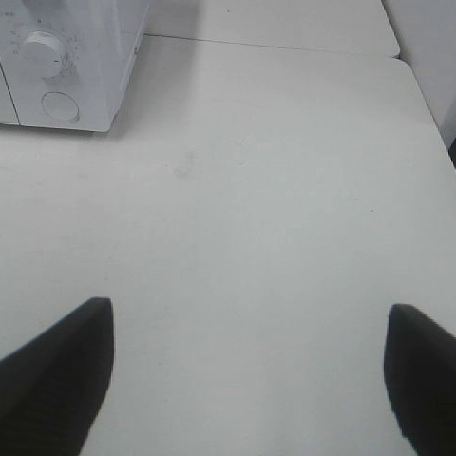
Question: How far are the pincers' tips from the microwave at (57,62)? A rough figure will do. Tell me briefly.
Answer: Looks like 399 millimetres.

